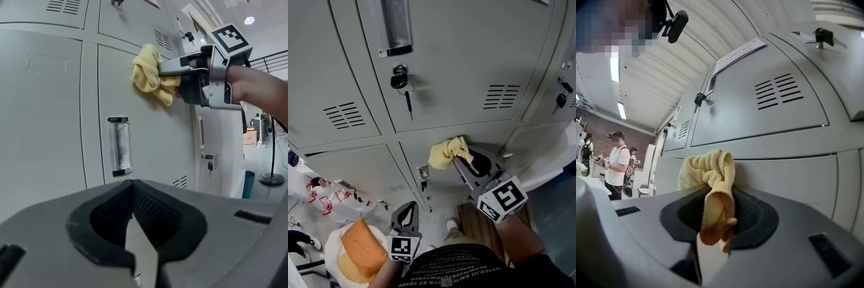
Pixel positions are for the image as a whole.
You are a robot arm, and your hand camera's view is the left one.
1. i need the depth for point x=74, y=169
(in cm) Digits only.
15.4
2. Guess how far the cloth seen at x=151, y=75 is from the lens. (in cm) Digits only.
19.9
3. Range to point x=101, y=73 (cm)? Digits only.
16.9
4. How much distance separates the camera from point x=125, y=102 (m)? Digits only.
0.204
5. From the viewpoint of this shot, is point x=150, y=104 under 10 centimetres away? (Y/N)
N
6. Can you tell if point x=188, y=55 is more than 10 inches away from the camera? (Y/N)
N
